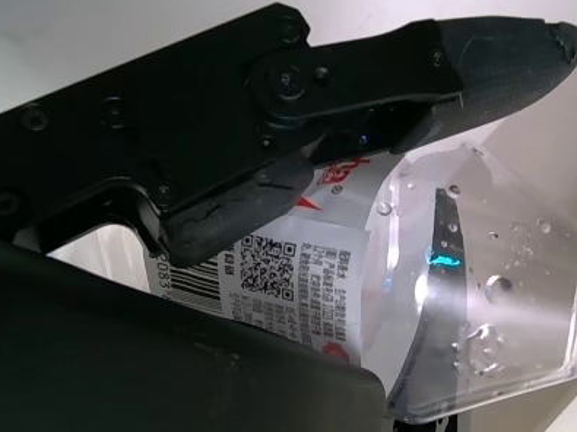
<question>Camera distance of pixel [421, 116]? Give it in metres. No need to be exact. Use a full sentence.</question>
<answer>In camera coordinates, pixel [421, 116] has a depth of 0.09 metres.</answer>
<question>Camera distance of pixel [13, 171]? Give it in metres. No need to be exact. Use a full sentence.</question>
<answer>In camera coordinates, pixel [13, 171] has a depth of 0.07 metres.</answer>
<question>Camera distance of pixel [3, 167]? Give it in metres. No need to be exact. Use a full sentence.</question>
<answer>In camera coordinates, pixel [3, 167] has a depth of 0.07 metres.</answer>
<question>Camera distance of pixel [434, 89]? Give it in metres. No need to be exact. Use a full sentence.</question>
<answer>In camera coordinates, pixel [434, 89] has a depth of 0.09 metres.</answer>
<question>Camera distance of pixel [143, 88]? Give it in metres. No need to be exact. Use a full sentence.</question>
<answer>In camera coordinates, pixel [143, 88] has a depth of 0.08 metres.</answer>
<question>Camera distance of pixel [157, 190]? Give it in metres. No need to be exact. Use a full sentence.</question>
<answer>In camera coordinates, pixel [157, 190] has a depth of 0.08 metres.</answer>
